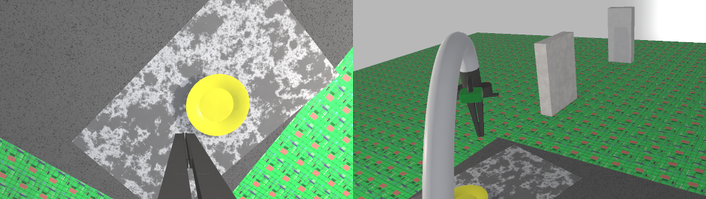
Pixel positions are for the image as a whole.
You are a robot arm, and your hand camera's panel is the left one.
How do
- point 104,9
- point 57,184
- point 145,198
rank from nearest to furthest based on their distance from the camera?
point 104,9, point 145,198, point 57,184

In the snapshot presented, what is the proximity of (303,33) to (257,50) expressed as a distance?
0.114m

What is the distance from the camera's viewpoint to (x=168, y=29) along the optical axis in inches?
13.94

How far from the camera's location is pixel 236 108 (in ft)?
1.251

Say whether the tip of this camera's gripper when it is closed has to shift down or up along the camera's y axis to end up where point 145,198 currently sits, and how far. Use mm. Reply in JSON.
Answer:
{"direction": "down", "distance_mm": 249}

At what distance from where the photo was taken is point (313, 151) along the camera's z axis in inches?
42.34

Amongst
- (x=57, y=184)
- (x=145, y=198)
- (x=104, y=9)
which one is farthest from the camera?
(x=57, y=184)

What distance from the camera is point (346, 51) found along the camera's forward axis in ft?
1.213

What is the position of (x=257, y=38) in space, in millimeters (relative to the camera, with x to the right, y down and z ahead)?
(193, -145, 361)

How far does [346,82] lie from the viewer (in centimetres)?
99.3

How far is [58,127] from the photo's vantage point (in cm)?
39.1

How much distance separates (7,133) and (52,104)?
14.6 centimetres

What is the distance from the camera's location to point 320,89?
1.261 feet

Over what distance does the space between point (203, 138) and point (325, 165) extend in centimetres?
127.6

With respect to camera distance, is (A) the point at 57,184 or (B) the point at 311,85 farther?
(A) the point at 57,184

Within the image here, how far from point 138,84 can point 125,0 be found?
189 mm

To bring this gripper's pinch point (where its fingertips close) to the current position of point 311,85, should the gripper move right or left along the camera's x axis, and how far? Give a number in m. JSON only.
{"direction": "right", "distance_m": 0.334}

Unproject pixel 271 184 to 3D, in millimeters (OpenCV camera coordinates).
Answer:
(699, 625, 1117)

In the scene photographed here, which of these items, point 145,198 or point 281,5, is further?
point 145,198

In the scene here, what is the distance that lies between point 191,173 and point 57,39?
0.474 m

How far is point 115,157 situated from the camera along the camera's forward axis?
40.8 centimetres

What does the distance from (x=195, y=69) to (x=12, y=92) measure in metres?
0.453

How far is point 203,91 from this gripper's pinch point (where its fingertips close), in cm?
24.7

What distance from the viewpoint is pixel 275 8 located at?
0.350m

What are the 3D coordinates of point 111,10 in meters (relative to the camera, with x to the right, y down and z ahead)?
(-0.148, -0.202, 0.345)

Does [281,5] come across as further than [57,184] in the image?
No

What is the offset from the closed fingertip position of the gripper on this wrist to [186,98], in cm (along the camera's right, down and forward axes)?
(1.8, -3.7, 22.7)
